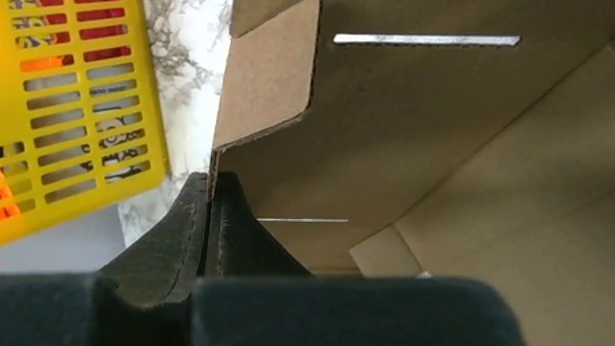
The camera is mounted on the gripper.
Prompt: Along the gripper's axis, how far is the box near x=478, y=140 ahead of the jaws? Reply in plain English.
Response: About 0.8 inches, forward only.

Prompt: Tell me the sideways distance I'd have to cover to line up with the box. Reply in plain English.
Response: 3.3 inches right, approximately.

